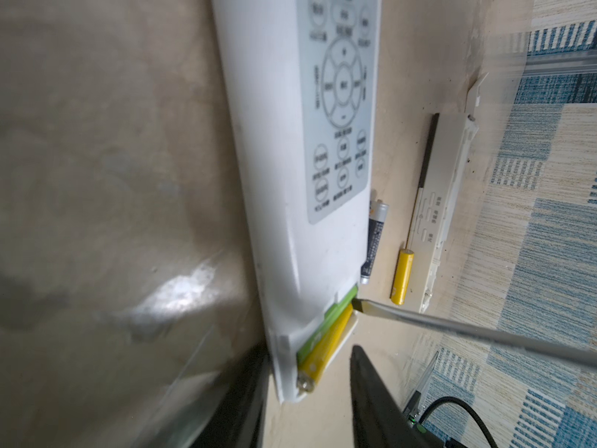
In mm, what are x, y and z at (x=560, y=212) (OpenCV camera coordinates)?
(602, -26, 551)

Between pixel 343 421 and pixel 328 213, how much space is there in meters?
0.190

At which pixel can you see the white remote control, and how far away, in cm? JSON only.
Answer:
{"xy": [292, 155], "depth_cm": 6.0}

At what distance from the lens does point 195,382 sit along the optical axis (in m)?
0.079

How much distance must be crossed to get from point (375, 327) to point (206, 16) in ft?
0.669

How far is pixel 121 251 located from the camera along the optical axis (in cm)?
5.5

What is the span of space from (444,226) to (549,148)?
2.112ft

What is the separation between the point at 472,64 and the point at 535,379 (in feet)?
2.255

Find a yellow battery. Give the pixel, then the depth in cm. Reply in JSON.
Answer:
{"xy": [402, 277], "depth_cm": 19.7}

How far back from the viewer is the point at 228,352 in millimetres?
86

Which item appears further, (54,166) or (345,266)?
(345,266)

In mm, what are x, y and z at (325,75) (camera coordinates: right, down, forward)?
(6, -34, 59)

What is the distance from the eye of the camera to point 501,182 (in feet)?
2.043

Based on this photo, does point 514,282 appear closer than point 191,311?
No

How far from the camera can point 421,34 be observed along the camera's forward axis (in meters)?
0.132

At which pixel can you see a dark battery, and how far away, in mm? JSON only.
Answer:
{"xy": [374, 236], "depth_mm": 132}

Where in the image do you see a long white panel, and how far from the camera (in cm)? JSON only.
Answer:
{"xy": [447, 202], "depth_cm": 17.9}

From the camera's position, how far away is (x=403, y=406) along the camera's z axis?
16.72 inches

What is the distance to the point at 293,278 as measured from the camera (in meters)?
0.075

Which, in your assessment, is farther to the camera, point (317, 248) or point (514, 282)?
point (514, 282)

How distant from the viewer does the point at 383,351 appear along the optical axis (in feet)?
0.762
